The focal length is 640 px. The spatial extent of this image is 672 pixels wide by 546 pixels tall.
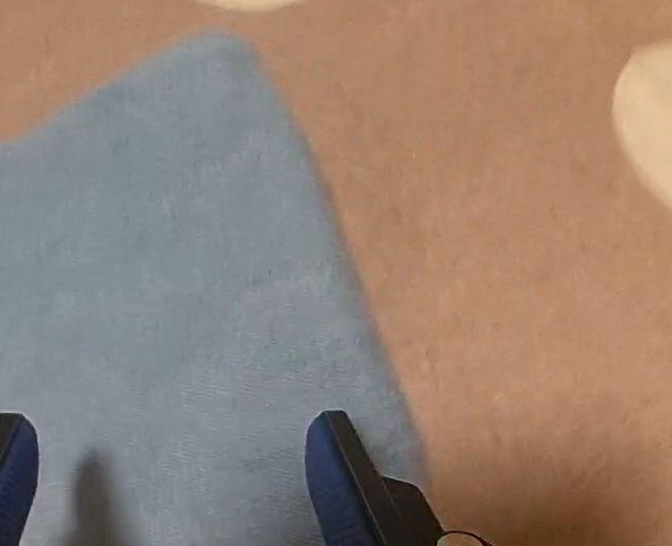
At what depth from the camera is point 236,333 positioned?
0.478ft

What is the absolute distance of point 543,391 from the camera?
13.9 centimetres

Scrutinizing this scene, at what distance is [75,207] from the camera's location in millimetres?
165

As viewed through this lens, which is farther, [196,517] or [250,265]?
[250,265]

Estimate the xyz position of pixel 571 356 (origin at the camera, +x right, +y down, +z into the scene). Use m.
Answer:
(0.055, 0.019, 0.142)

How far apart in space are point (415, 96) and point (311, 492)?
0.401 feet

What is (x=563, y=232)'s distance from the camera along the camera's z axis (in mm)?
158

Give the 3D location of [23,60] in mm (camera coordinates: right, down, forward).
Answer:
(-128, -91, 237)

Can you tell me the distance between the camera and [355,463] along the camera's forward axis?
0.333ft

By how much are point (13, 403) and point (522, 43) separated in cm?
18.4

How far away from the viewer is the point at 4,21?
0.856 feet

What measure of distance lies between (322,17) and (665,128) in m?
0.12

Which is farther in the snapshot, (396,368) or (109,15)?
(109,15)

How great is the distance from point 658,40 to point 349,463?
174 mm

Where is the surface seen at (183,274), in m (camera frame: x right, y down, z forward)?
(-0.037, 0.000, 0.154)

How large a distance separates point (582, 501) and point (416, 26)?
15.4cm

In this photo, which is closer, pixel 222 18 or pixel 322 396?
pixel 322 396

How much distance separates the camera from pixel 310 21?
0.705ft

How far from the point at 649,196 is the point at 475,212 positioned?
0.164 feet

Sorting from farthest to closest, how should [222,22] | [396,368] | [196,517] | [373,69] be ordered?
[222,22] > [373,69] > [396,368] > [196,517]

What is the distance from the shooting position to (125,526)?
0.413 feet

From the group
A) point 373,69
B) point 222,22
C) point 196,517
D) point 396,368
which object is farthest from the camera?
point 222,22

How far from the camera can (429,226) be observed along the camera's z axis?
0.17m
